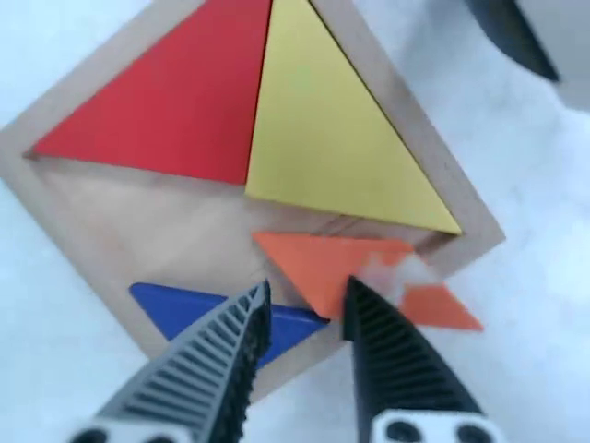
> the depth at the square wooden tray @ (83,231)? Tell me briefly.
145 mm.
> Kindly provide the distance between the spot at pixel (568,270) and the large red triangle @ (176,102). Tell me briefly.
Estimated: 140 mm.
> Camera distance of the smaller orange triangle @ (318,262)? Answer in a sentence.
That's 136 mm.
